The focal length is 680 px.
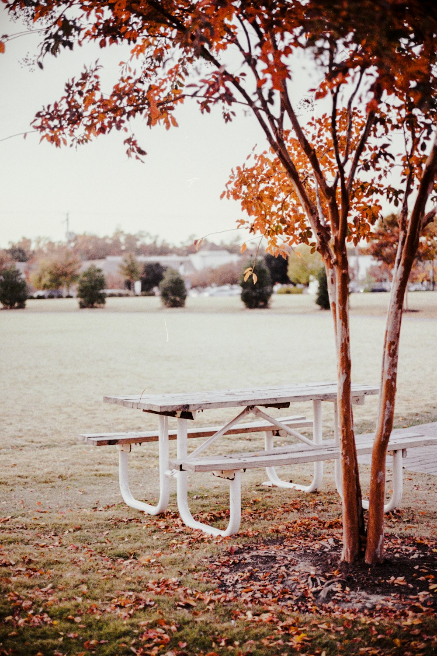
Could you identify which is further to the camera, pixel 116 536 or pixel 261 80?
pixel 116 536

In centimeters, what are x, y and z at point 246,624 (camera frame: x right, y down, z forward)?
(14, 152, 349)

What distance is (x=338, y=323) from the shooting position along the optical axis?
4.10m

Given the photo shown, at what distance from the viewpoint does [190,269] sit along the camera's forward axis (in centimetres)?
6091

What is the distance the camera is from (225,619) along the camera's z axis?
3566 millimetres

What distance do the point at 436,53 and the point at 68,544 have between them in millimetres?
4094

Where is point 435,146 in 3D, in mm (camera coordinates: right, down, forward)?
(1137, -949, 3559)

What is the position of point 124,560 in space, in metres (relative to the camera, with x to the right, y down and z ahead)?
(-0.63, 1.55, 4.52)

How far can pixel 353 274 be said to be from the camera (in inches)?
1625

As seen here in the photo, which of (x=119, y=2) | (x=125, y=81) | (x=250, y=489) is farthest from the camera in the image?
(x=250, y=489)

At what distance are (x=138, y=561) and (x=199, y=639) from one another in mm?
1238

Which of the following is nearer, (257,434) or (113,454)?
(113,454)

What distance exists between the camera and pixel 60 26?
423 cm

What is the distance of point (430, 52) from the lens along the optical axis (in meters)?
3.74

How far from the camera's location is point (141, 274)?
54.7 metres

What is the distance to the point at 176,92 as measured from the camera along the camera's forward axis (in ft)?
16.1

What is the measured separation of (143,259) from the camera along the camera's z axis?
56469 mm

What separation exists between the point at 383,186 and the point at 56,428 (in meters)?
7.22

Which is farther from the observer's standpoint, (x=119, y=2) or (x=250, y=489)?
(x=250, y=489)

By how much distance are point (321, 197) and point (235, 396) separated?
1.79 meters

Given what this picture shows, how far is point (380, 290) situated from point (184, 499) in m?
38.7

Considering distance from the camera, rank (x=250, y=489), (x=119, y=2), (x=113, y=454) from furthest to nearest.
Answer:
1. (x=113, y=454)
2. (x=250, y=489)
3. (x=119, y=2)

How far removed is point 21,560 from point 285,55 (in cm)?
350
